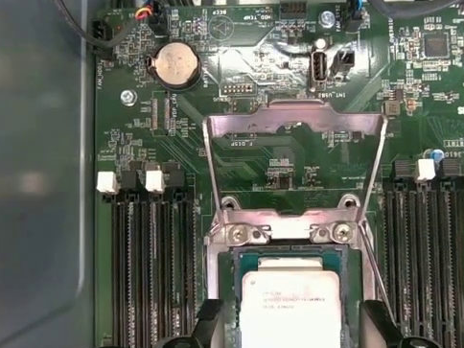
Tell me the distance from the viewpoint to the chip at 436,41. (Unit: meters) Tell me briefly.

The chip at 436,41 lies at roughly 0.180 m from the camera.

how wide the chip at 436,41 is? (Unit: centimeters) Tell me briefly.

To fit around the chip at 436,41, the fingers should spread 1.1 cm.

